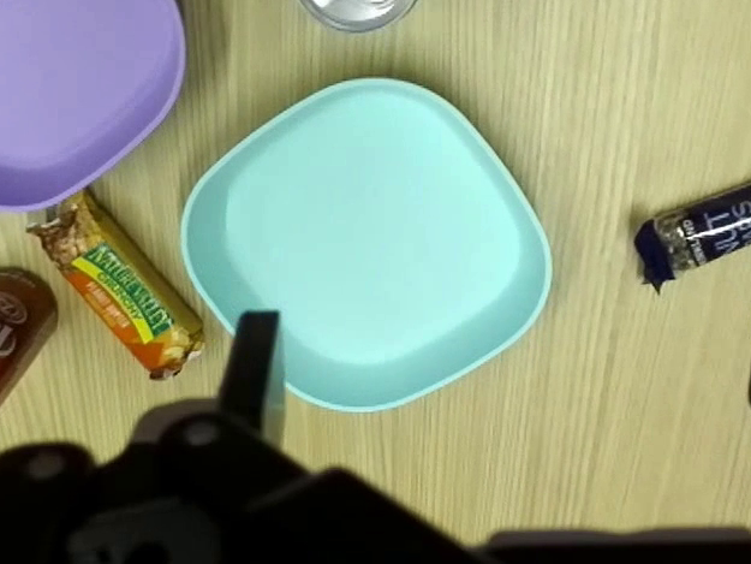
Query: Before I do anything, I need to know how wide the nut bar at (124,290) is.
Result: 4.3 centimetres.
